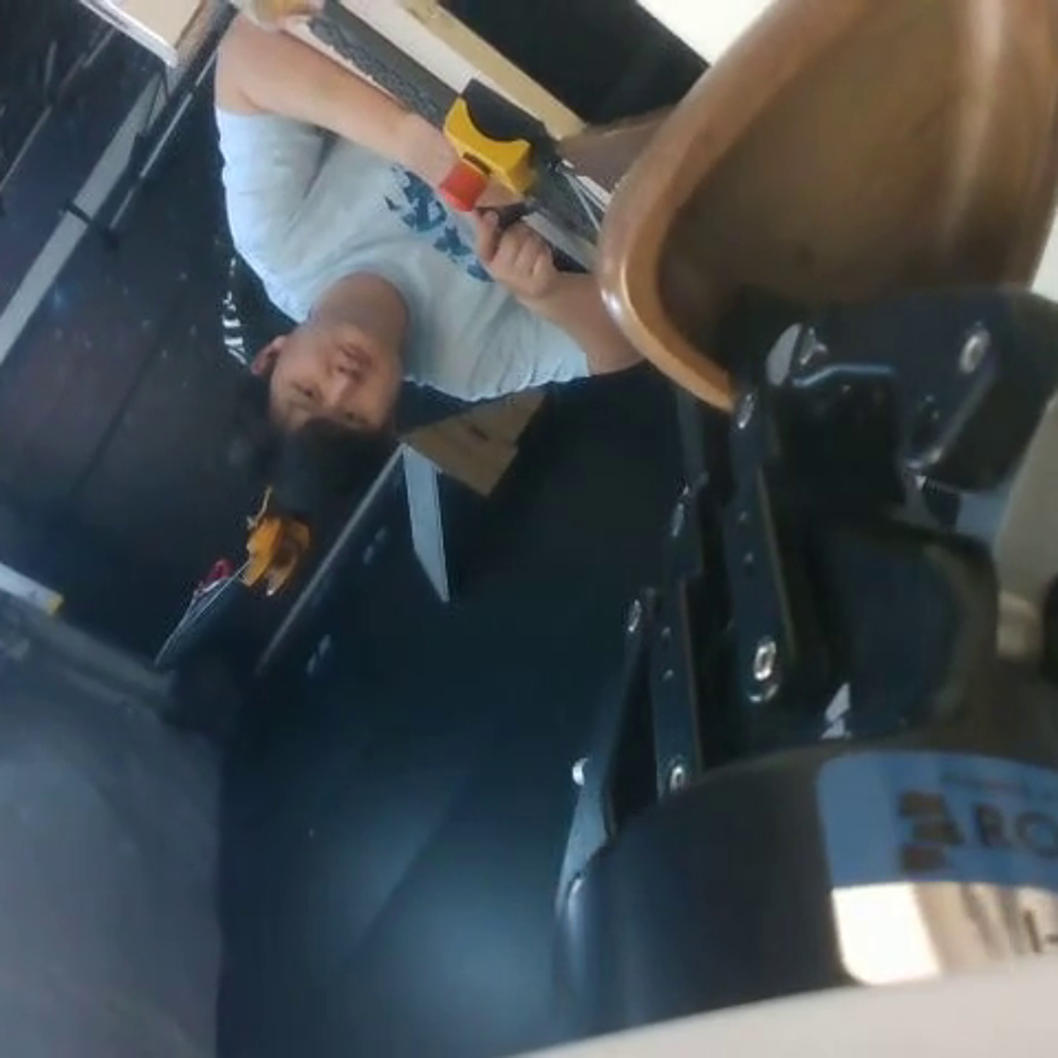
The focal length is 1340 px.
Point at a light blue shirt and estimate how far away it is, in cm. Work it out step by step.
Location: (325, 210)
Opposite edges: (224, 179), (588, 367)
Size in the image = sqrt((588 - 224)**2 + (367 - 179)**2) = 410 px
Physical size ~ 52.7 cm
Distance from the camera = focal length * physical size / size in the image = 1340 * 52.7 / 410 = 172.2 cm
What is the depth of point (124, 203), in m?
4.249
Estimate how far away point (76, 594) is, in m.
4.616
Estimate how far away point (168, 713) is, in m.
4.678
